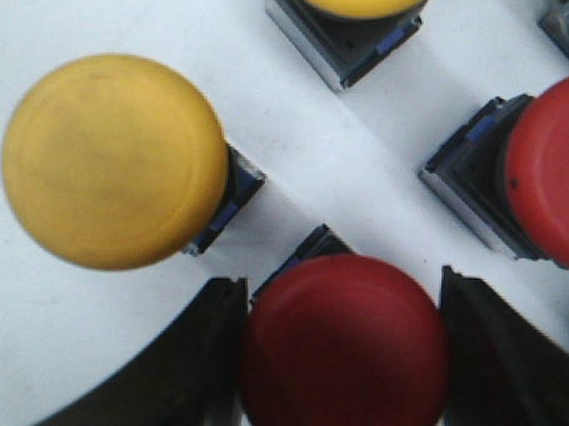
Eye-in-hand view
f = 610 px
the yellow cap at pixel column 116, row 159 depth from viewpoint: 11 centimeters
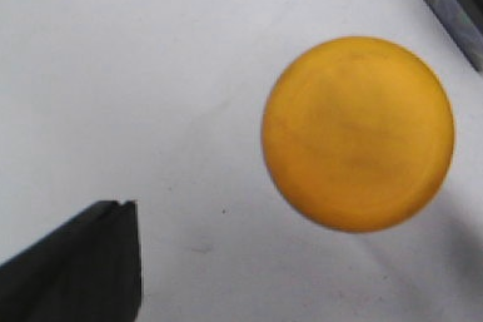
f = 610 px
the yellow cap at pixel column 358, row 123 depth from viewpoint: 12 centimeters
